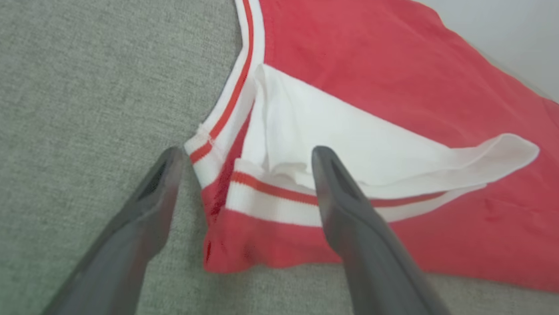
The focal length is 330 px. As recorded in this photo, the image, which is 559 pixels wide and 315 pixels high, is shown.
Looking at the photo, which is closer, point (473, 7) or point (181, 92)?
point (181, 92)

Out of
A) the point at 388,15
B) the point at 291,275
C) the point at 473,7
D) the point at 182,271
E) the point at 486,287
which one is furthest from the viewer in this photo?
the point at 473,7

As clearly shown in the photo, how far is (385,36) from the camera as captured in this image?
26.1cm

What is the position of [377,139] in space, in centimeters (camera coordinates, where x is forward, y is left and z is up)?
(16.1, -4.8, 0.9)

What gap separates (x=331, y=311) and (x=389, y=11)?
267 mm

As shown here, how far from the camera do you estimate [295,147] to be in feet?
0.42

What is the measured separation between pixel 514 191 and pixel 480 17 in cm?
54.9

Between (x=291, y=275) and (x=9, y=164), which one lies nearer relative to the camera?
(x=9, y=164)

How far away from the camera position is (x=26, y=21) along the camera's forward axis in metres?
0.11

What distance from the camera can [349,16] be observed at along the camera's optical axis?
248mm

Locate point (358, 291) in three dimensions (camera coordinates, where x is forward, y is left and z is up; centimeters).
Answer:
(7.3, -1.7, -3.0)

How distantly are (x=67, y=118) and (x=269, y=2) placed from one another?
0.14 meters

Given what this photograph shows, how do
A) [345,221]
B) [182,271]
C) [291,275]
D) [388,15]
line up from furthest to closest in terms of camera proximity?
1. [388,15]
2. [291,275]
3. [182,271]
4. [345,221]

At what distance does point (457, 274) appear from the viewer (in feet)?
0.61

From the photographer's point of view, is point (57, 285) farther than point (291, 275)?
No

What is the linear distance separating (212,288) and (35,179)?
0.07m

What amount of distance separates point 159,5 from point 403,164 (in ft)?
0.47

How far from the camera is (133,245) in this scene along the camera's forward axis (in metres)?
0.07

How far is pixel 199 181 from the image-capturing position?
0.395 feet

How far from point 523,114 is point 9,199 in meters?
0.39

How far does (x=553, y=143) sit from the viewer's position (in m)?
0.32

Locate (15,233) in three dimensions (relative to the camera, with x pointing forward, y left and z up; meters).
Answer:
(0.087, 0.079, -0.023)

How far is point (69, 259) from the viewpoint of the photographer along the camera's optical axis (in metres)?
0.09
